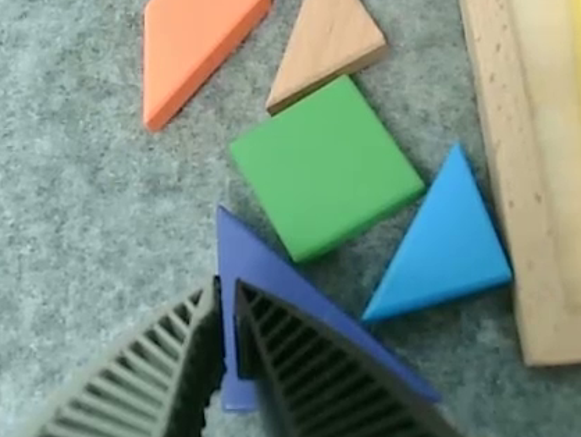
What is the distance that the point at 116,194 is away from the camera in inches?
6.52

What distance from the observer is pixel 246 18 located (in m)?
0.164

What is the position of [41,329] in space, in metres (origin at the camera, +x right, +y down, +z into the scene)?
(-0.062, 0.028, 0.160)

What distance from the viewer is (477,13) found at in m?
0.153

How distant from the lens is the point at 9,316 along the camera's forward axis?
6.34 inches

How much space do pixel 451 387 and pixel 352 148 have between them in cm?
5.9

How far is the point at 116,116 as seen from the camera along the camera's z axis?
0.559ft

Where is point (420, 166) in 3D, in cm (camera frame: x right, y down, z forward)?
(3.3, -1.3, 16.1)

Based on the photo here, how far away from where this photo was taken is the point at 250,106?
16.7 centimetres

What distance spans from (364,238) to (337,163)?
0.069 ft

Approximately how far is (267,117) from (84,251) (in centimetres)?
5.9

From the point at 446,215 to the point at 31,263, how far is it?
105 millimetres

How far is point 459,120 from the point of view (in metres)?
0.160

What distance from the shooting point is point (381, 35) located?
0.156 meters

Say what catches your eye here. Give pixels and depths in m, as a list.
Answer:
- light blue triangle [445,245]: 0.138 m
- orange parallelogram [206,4]: 0.168 m
- dark blue triangle [249,256]: 0.144 m
- green square [324,167]: 0.149 m
- tan triangle [324,36]: 0.160 m
